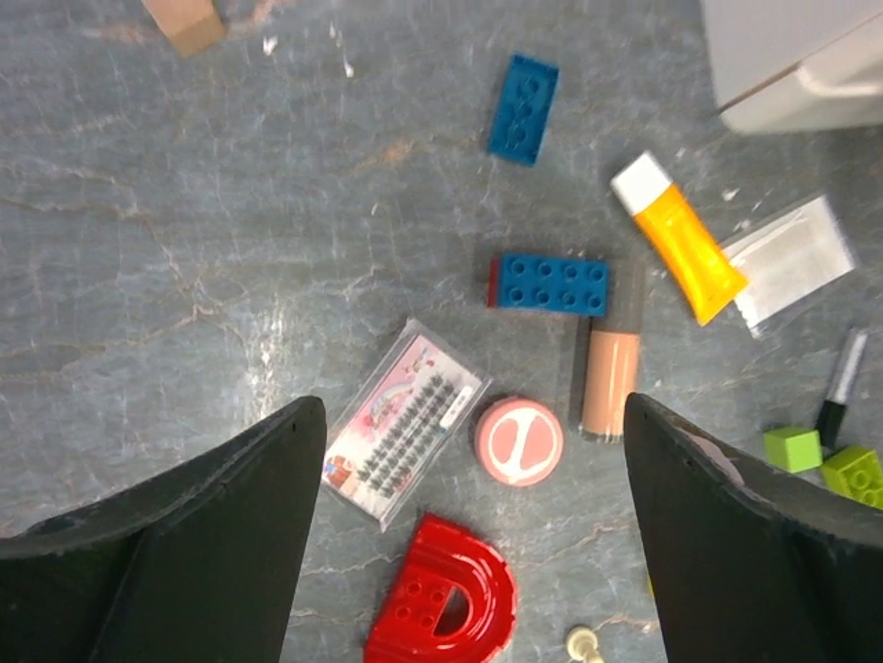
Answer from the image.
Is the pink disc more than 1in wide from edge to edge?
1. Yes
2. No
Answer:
1.
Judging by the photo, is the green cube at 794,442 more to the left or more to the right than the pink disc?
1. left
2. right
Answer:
2.
